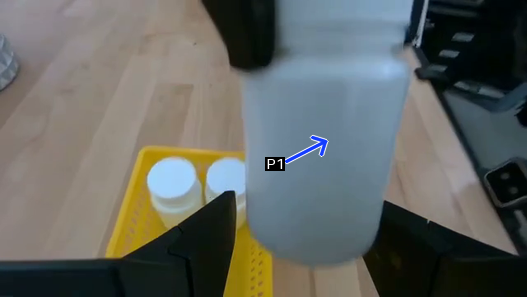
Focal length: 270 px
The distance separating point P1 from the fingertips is 5.9 cm.
